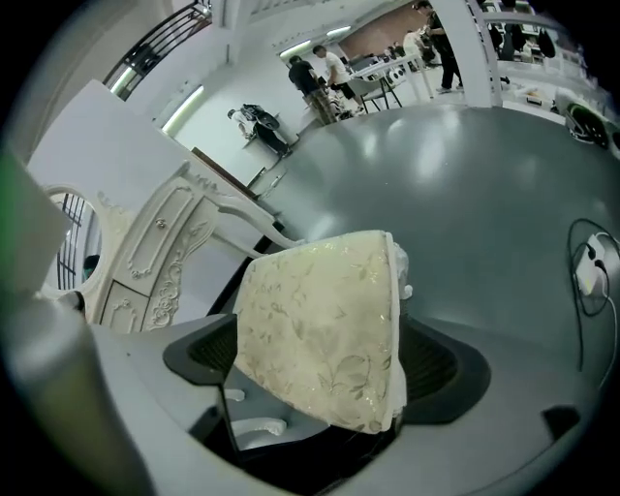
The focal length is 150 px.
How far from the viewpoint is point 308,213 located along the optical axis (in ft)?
3.68

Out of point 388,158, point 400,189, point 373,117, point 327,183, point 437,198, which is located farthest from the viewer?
point 373,117

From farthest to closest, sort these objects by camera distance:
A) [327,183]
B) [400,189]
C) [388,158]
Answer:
[327,183] > [388,158] > [400,189]

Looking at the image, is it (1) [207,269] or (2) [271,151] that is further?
(2) [271,151]

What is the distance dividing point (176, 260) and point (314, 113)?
4.51 m

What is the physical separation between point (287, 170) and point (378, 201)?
1.83 m

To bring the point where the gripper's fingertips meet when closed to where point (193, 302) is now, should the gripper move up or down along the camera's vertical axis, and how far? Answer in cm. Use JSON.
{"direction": "down", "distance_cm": 35.3}

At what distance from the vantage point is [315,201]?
1.15m

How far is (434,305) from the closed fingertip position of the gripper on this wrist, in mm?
512

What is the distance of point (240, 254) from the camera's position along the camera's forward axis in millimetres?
1055

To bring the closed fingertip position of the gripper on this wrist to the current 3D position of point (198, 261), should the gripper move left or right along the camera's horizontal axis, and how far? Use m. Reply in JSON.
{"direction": "left", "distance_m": 0.814}

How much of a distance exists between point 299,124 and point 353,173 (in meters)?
3.39

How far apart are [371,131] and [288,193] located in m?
1.11

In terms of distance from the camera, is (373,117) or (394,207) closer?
(394,207)

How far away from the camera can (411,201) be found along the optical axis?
24.68 inches

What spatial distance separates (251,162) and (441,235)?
3.83m

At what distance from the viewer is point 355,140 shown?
1.30 m

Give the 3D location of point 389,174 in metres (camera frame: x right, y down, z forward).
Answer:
(0.463, -0.440, 0.794)

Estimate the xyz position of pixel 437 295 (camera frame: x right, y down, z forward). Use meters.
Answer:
(0.413, 0.166, 0.397)

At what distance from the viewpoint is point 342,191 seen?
1.00 metres

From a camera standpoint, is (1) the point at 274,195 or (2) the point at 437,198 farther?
(1) the point at 274,195

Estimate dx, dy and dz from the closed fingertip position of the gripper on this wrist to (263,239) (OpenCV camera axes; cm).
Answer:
(-42.1, -11.0, 108.4)

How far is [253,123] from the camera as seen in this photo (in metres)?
2.10

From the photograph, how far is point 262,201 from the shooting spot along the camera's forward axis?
2096 mm

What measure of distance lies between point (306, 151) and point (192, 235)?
7.245 ft

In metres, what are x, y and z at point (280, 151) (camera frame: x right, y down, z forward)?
(-0.681, -1.911, 2.626)

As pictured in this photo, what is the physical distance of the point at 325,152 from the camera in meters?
1.57
